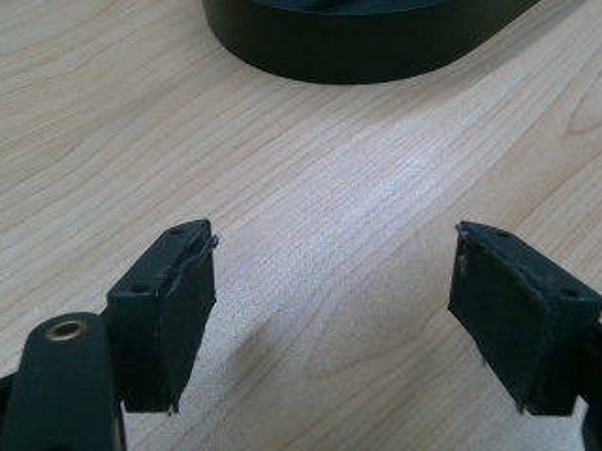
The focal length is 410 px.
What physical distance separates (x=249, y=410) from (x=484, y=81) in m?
0.151

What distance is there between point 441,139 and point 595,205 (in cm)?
5.4

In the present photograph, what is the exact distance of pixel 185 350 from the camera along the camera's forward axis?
79mm

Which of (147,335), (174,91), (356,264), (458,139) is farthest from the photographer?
(174,91)

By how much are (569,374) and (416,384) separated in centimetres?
4.6

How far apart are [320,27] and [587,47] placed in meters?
0.116

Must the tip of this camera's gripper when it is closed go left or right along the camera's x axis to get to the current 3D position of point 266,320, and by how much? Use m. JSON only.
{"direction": "left", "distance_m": 0.018}

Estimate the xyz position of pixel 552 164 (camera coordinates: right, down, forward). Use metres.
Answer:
(0.088, -0.021, 0.143)

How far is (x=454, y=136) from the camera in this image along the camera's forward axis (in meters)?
0.153

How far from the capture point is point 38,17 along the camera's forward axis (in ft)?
0.702

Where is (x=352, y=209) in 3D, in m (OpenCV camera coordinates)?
(0.017, -0.005, 0.139)

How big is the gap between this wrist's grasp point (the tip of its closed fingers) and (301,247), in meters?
0.021

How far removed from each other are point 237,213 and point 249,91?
0.203 feet

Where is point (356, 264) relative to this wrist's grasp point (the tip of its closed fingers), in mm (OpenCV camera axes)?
(9, 5, 15)

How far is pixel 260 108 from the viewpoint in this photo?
16.7cm

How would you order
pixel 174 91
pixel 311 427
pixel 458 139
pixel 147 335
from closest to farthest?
pixel 147 335 → pixel 311 427 → pixel 458 139 → pixel 174 91

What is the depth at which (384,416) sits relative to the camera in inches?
4.16

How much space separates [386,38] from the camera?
0.152 metres

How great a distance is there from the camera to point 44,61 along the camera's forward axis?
0.194 m

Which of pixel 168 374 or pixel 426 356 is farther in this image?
pixel 426 356

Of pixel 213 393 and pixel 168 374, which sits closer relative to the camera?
pixel 168 374

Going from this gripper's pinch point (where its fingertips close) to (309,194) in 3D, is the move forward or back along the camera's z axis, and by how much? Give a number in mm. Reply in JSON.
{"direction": "forward", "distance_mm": 30}

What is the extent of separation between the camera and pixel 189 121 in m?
0.166

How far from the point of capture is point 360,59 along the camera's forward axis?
16.0cm

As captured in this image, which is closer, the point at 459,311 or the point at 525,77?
the point at 459,311

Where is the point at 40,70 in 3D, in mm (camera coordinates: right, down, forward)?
(-123, -74, 190)
